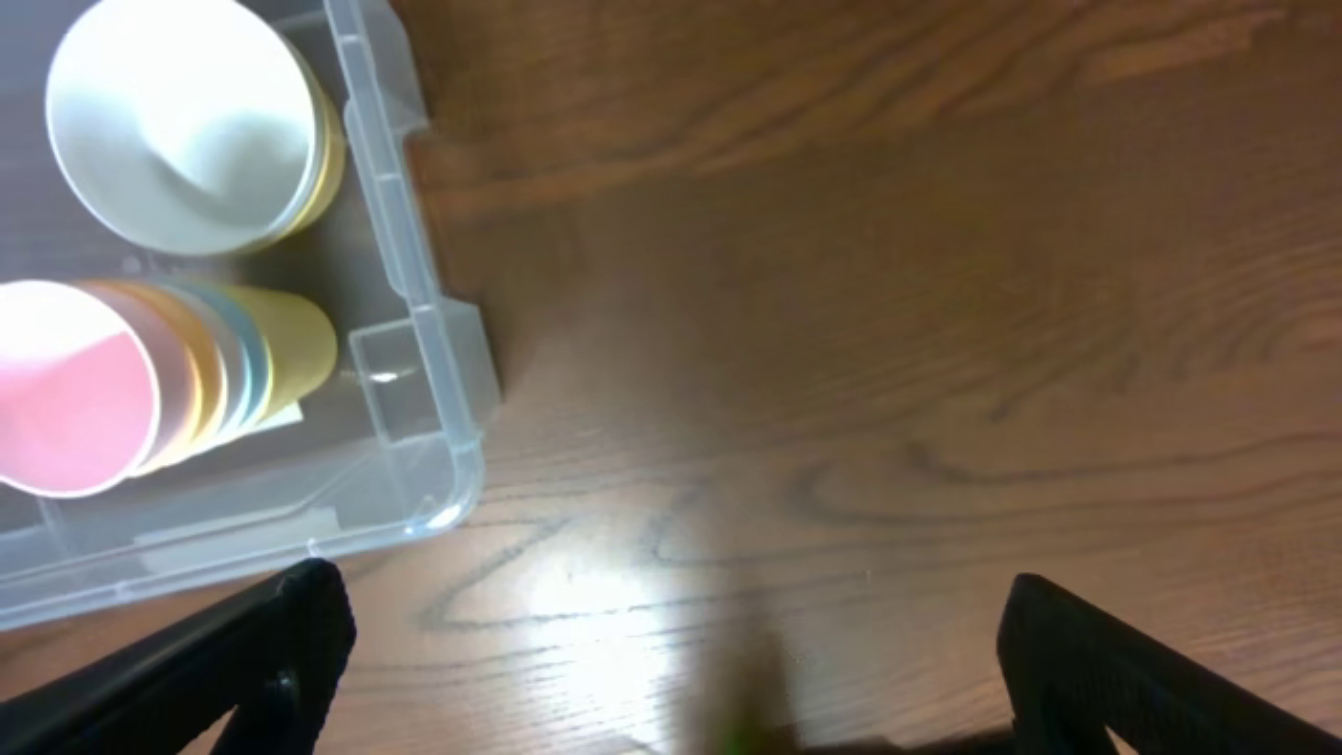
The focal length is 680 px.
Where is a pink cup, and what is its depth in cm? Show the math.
Pixel: (80, 407)
Opposite edges: (85, 292), (85, 493)
Size in the image = 493 - 292 = 201 px
Actual size ≈ 7.2 cm
Depth = focal length × actual size / size in the image = 680 × 7.2 / 201 = 24.4 cm
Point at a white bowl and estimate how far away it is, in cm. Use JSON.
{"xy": [183, 105], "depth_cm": 34.6}
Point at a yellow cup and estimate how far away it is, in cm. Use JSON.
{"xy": [290, 321], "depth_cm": 33.6}
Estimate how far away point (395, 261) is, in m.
0.263
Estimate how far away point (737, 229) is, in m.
0.388
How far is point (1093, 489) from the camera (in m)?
0.411
